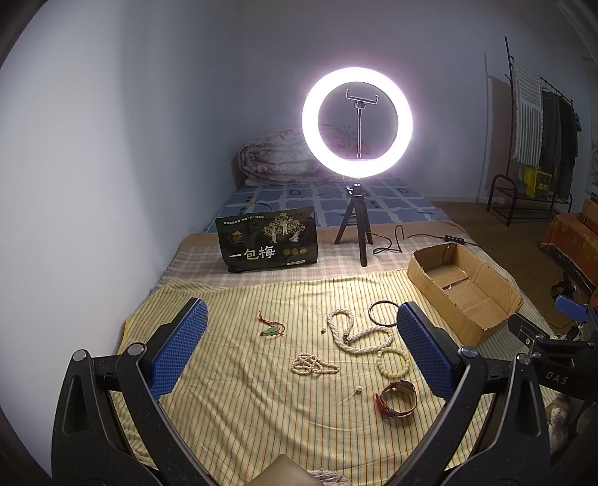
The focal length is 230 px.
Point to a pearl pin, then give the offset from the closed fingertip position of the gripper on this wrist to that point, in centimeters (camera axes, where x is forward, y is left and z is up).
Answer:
[358,390], offset (14.6, -8.7, -19.4)

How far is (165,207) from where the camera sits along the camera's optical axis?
59.4 centimetres

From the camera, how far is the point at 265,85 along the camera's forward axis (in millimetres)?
1377

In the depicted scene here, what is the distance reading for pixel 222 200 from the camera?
1076mm

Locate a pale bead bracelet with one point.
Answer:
[393, 362]

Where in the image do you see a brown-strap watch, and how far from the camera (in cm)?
(397, 398), 25.4 cm

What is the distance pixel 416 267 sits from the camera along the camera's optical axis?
448 mm

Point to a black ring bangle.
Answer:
(381, 313)

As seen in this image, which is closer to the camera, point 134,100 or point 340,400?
point 340,400

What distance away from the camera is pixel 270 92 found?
4.601 feet

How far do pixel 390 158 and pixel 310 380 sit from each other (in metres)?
0.486

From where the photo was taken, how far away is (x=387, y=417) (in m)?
0.231

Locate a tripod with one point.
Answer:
(357,207)

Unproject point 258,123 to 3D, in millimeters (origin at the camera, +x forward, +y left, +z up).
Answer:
(1476, 293, 791)

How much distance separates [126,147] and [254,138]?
860mm

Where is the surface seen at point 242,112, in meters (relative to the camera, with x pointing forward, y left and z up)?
(1.398, 0.396, 0.852)

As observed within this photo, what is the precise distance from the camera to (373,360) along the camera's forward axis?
1.060 feet

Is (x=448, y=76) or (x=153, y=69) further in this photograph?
(x=448, y=76)

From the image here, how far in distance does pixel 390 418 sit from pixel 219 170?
1.115 metres

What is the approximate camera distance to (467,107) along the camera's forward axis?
1406 millimetres

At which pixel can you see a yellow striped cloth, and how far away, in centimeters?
(231, 393), 28.2 centimeters

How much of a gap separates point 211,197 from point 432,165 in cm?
178.6

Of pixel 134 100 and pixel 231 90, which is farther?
pixel 231 90
